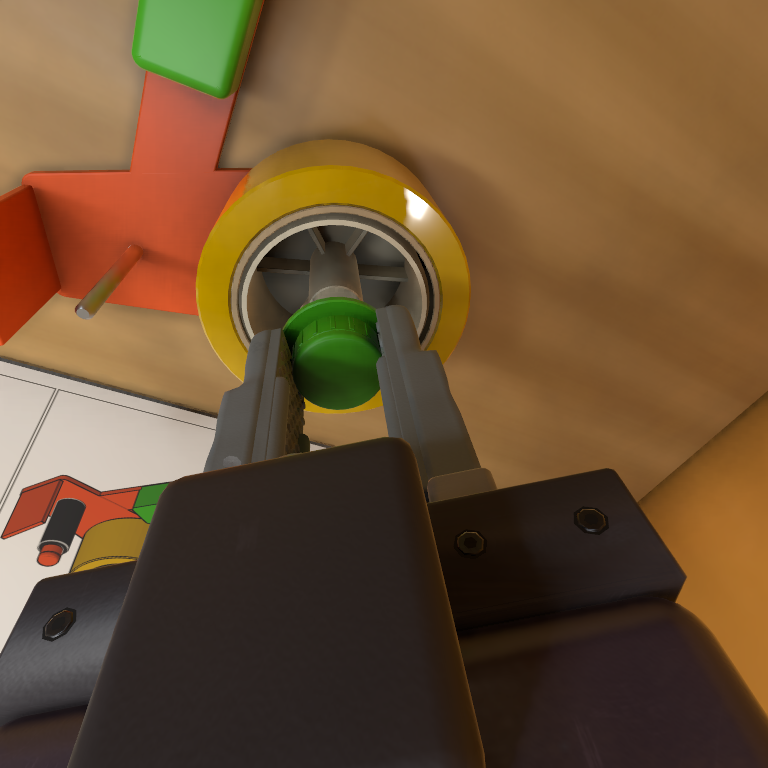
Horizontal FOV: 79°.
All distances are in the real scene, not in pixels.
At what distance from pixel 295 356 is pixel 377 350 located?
26mm

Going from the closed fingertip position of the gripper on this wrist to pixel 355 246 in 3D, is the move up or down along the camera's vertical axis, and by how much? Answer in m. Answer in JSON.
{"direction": "up", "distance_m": 0.049}

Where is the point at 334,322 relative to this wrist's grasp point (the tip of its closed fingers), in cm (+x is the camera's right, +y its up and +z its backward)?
(0.0, 0.9, 1.3)

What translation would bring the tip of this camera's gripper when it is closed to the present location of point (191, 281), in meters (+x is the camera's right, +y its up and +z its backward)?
(-0.076, 0.038, -0.063)

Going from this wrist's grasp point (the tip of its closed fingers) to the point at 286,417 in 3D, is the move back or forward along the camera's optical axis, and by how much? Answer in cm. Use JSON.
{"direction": "back", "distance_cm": 4.0}

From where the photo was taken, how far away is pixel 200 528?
50 mm

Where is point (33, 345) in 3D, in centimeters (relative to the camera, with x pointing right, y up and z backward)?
(-17.9, 2.0, -23.7)

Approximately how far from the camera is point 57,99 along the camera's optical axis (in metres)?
0.177

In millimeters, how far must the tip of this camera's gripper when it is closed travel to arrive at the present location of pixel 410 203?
57

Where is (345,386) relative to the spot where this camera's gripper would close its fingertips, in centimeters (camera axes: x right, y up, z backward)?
(0.3, -1.1, 0.6)

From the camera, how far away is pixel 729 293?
264 millimetres

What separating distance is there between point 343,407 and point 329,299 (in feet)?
0.118

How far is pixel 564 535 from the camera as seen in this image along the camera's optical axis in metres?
0.066

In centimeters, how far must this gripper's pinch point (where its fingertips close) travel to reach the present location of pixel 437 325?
5.2

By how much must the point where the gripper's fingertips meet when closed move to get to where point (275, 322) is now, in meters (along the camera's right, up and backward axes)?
(-0.034, 0.018, -0.056)

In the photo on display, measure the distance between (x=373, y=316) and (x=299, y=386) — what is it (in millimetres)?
33

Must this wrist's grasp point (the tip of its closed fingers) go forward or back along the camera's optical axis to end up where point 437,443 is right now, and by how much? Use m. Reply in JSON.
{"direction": "back", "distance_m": 0.060}

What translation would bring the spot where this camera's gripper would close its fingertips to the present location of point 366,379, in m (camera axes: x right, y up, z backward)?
(0.010, -0.009, 0.007)

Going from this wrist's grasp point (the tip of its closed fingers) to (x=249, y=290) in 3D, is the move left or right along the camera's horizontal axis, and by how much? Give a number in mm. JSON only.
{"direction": "left", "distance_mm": 37}

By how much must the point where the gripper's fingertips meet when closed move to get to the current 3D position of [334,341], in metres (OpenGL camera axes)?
(0.001, 0.002, 0.017)
